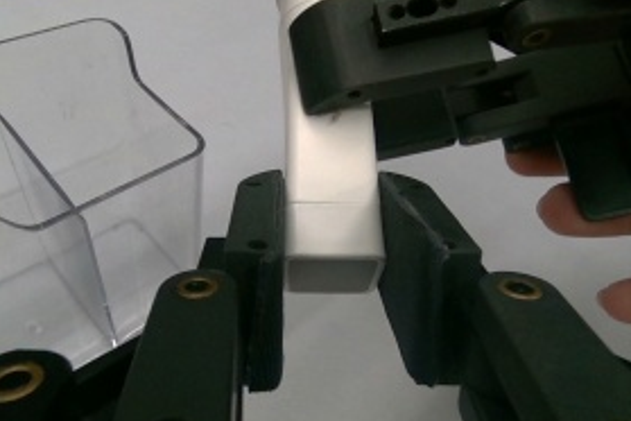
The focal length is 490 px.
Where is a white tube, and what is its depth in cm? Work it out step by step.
Position in the image: (333, 227)
Endpoints: (287, 122), (371, 120)
Apparent size = √((371 - 287)² + (122 - 120)²) = 84 px
Actual size ≈ 1.7 cm
Distance from the camera = focal length · actual size / apparent size = 490 · 1.7 / 84 = 9.9 cm
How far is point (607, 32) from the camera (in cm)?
9.9
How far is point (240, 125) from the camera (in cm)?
29.6
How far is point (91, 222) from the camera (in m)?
0.136
